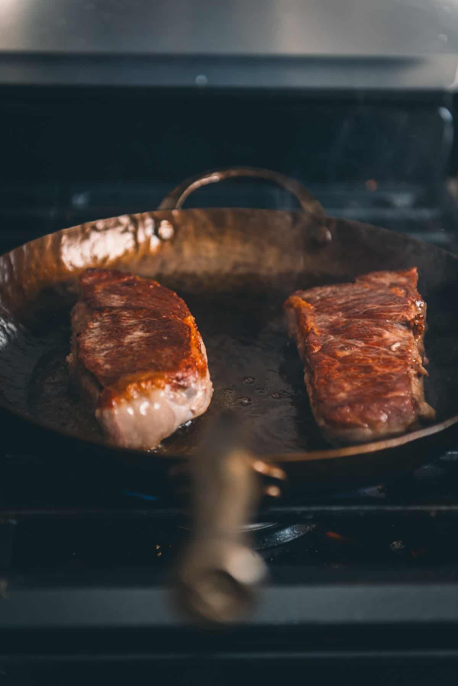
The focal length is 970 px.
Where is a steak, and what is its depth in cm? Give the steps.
Position in the image: (136, 358)
Endpoints: (104, 269), (165, 436)
Apparent size = √((165 - 104)² + (436 - 269)²) = 178 px
Physical size ≈ 10.2 cm
Distance = focal length × physical size / apparent size = 970 × 10.2 / 178 = 55.6 cm
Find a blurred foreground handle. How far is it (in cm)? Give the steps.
Position in the image: (220, 529)
Endpoints: (218, 620), (226, 414)
Apparent size = √((226 - 218)² + (620 - 414)²) = 206 px
Physical size ≈ 9.8 cm
Distance = focal length × physical size / apparent size = 970 × 9.8 / 206 = 46.1 cm
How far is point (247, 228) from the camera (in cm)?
72.1
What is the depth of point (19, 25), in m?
0.67
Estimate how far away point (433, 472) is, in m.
0.54
